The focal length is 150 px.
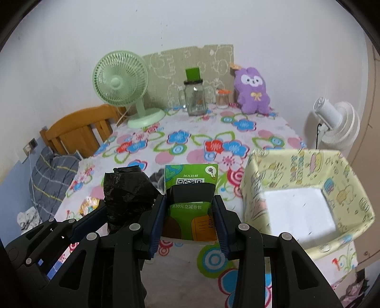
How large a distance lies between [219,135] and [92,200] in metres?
0.371

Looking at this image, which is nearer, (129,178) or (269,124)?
(129,178)

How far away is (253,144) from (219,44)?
1.506 feet

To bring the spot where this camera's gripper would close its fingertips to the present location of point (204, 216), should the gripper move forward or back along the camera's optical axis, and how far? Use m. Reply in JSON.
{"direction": "back", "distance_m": 0.030}

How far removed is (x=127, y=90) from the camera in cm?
41.6

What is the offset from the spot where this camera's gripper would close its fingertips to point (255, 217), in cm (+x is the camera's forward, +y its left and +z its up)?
(0.8, -7.1, -2.3)

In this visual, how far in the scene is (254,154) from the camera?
0.186 metres

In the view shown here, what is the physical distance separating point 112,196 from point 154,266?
151 millimetres

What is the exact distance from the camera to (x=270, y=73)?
1.641 ft

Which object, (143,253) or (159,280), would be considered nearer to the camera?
(143,253)

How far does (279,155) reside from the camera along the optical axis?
184 mm

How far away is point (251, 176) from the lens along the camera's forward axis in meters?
0.171

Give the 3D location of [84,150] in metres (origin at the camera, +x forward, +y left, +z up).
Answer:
(0.850, 0.742, 0.086)

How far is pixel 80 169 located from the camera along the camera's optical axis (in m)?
0.617

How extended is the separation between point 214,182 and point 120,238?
0.272 ft

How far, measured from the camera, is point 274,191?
0.227m

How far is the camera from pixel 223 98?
54.5 centimetres

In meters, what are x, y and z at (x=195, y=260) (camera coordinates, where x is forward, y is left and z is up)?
(0.180, -0.010, -0.143)

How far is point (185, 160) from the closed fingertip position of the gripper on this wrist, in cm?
22.7

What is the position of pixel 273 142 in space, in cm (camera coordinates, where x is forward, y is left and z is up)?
(35.8, -23.7, 5.7)

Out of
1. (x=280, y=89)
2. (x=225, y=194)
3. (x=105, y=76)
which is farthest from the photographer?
(x=280, y=89)

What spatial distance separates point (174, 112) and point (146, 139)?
0.222m

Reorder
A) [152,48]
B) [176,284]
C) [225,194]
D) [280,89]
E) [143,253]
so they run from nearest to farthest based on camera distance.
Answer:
[143,253] < [176,284] < [225,194] < [152,48] < [280,89]

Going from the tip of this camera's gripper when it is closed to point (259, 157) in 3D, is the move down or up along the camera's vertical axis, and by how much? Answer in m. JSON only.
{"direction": "up", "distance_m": 0.043}

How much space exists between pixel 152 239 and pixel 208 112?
55.5cm

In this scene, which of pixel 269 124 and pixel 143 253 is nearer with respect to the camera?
pixel 143 253

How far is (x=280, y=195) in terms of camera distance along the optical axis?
222 mm
